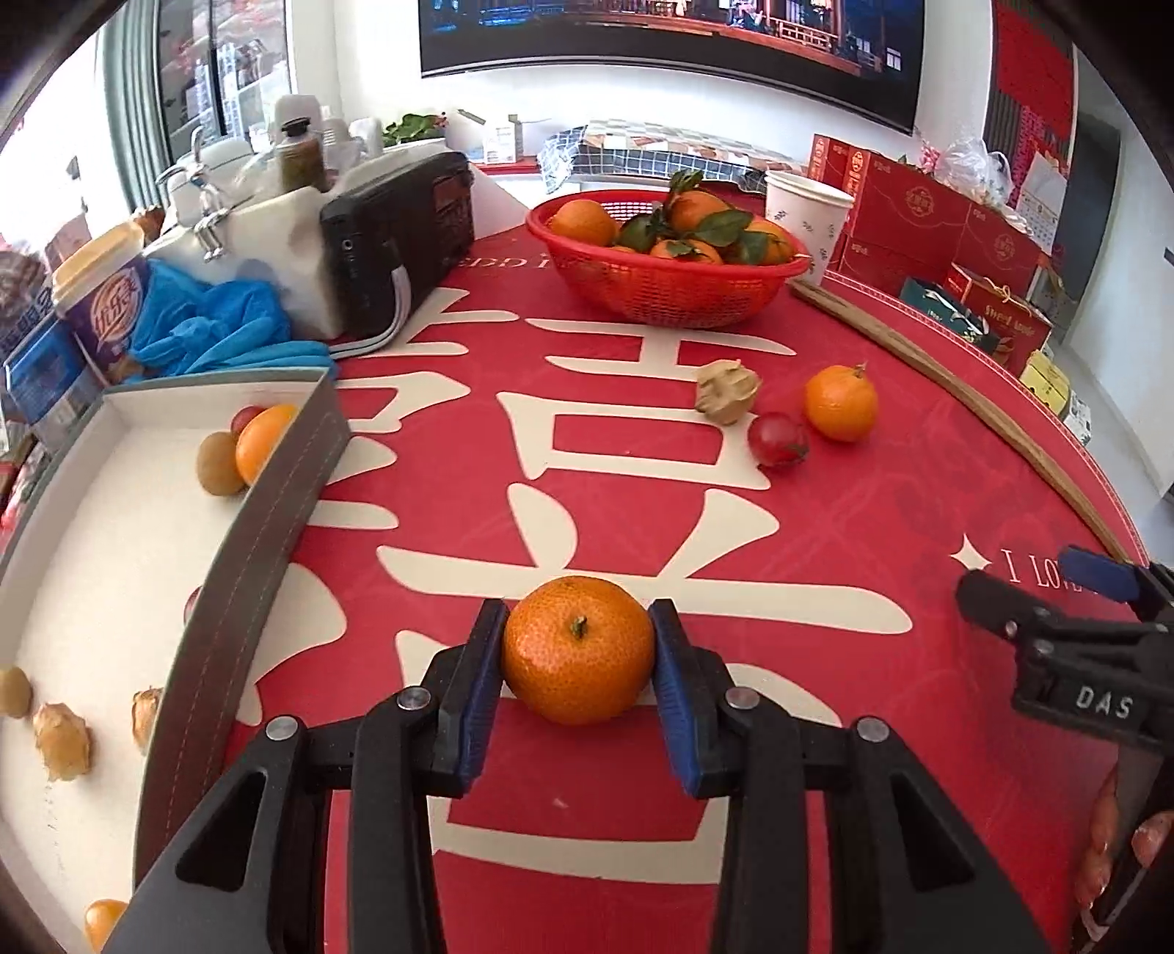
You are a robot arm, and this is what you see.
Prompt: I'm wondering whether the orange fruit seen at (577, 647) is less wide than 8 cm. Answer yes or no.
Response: Yes.

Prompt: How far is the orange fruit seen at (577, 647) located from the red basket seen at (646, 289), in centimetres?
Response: 17.7 cm.

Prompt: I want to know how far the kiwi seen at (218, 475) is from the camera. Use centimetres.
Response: 14.0 cm.

